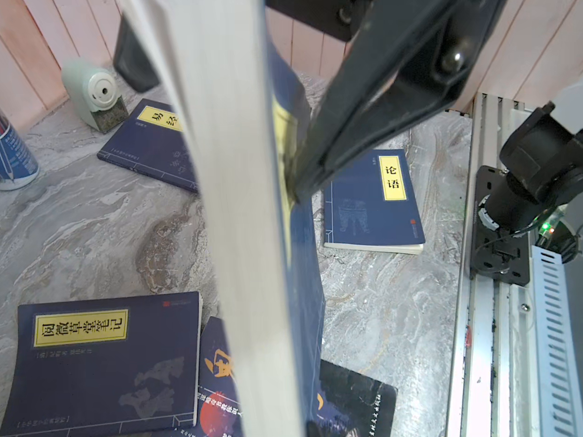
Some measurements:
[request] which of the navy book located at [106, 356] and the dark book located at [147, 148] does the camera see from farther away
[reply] The dark book
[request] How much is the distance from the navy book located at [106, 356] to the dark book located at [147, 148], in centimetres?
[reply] Approximately 30.3 centimetres
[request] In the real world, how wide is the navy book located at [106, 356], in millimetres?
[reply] Approximately 183 millimetres
